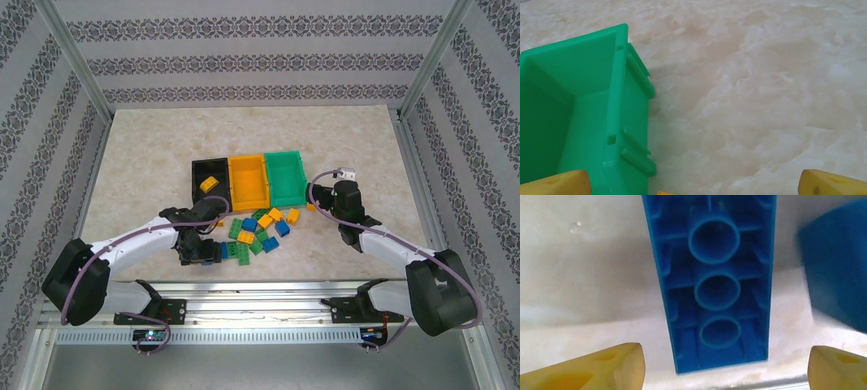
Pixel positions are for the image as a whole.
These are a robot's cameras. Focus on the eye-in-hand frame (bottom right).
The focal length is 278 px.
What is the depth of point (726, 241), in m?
0.08
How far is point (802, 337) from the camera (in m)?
0.13
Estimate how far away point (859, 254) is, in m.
0.07
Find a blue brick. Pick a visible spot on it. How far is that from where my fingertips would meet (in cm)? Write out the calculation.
Where the fingertips would meet: at (726, 358), depth ≈ 9.4 cm
Blue brick: at (711, 269), depth ≈ 8.1 cm
Forward = object depth − fingertip depth = 8.1 − 9.4 = -1.3 cm
Right of the fingertips ≈ -0.4 cm
Down from the fingertips ≈ -3.1 cm
Distance = √(forward² + right² + down²) = √((-1.3)² + (-0.4)² + (-3.1)²) = 3.4 cm
